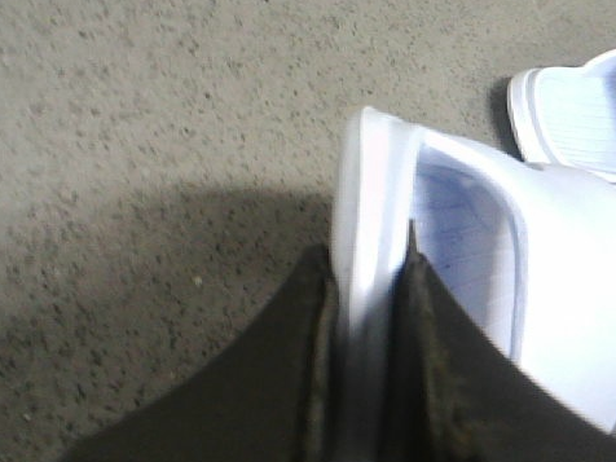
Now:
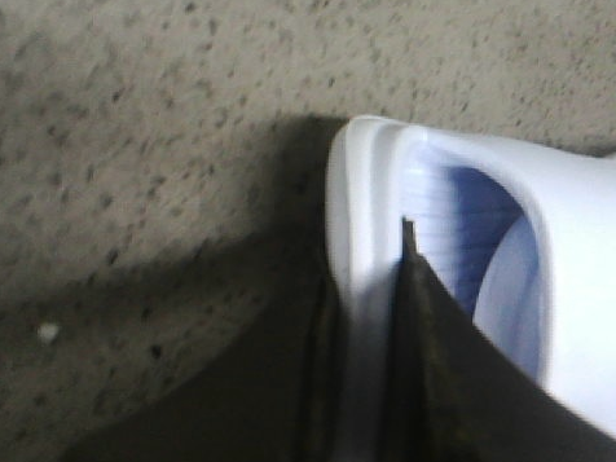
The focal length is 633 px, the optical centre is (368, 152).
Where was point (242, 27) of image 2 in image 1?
[257, 133]
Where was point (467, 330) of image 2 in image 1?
on the gripper
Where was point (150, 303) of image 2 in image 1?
[239, 269]
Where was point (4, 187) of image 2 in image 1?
[169, 222]
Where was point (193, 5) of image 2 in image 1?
[232, 127]
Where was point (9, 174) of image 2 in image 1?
[170, 216]
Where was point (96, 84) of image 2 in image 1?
[197, 172]
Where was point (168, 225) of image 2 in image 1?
[241, 233]
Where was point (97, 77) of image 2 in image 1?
[197, 168]
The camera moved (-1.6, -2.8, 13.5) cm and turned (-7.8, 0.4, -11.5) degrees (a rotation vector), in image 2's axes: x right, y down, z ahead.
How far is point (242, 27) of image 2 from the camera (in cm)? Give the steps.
Match in image 1: (257, 133)
Lens distortion: small
With the camera's turn undone = (257, 133) rotated by (7.8, -0.4, 11.5) degrees = (266, 24)
Parallax in x = 266 - 242 = 24 px
Pixels from centre = 266 - 368 = -102 px
Depth = (focal length × move right - pixels from centre × move ahead) / parallax = (633 × (-1.6) - (-102) × 13.5) / 24 = (-1012.8 - (-1377)) / 24 = 364.2 / 24 = 15.2 cm
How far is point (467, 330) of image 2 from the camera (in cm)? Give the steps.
Match in image 1: it moves with the camera, so can't triangulate
Depth ≈ 9.2 cm
